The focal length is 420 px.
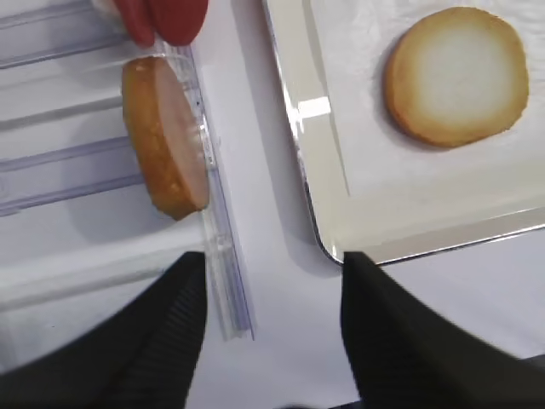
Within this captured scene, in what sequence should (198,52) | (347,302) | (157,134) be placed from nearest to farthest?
(347,302) → (157,134) → (198,52)

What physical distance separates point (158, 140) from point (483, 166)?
0.234m

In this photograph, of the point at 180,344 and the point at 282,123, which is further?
the point at 282,123

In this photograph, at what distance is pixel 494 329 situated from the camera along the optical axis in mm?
309

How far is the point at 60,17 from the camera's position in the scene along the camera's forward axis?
301 millimetres

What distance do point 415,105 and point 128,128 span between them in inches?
7.50

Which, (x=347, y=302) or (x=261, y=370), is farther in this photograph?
(x=261, y=370)

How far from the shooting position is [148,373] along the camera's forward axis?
68 millimetres

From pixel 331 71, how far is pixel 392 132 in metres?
0.063

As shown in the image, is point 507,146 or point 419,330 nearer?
point 419,330

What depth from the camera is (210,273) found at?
0.304 m

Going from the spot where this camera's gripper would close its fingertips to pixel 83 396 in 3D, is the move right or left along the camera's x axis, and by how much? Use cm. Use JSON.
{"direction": "left", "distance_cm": 2.5}

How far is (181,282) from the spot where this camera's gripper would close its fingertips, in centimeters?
3.4

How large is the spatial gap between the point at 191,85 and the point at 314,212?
0.128m

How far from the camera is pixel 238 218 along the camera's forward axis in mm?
305

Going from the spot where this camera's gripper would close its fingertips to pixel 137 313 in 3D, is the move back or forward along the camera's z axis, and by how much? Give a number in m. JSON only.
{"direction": "back", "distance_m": 0.039}

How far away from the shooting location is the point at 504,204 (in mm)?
308

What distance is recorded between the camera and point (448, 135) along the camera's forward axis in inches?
11.38

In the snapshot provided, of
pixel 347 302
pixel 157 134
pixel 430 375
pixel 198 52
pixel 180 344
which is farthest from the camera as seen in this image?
pixel 198 52

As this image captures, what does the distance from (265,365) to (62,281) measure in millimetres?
158

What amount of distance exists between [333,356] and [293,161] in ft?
0.476

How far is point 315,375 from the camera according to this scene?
0.305 meters

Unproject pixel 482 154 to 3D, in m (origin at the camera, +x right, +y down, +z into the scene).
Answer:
(0.153, -0.022, 0.307)

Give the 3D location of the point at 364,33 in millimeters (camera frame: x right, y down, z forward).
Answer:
(65, -109, 303)

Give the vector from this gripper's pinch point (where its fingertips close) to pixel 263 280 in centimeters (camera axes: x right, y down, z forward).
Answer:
(-0.8, 4.2, 18.4)

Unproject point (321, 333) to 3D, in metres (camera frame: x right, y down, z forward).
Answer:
(0.035, 0.108, 0.306)

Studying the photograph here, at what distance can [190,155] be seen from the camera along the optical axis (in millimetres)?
248
